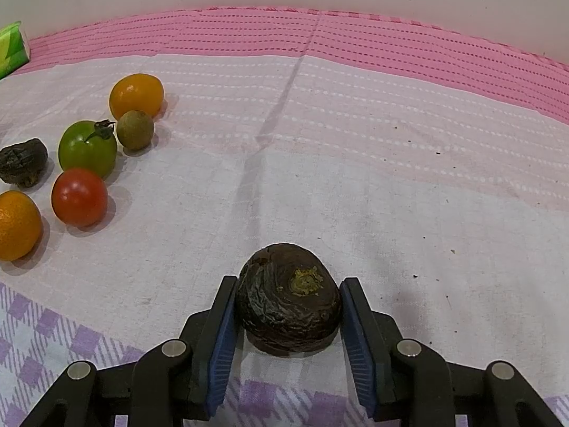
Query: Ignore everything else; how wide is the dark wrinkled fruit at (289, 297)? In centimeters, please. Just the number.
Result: 3.5
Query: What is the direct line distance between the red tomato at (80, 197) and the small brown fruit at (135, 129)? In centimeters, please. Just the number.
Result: 5.5
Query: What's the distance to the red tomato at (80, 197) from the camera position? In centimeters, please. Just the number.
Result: 13.1
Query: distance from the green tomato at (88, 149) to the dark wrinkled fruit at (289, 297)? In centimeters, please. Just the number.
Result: 12.9
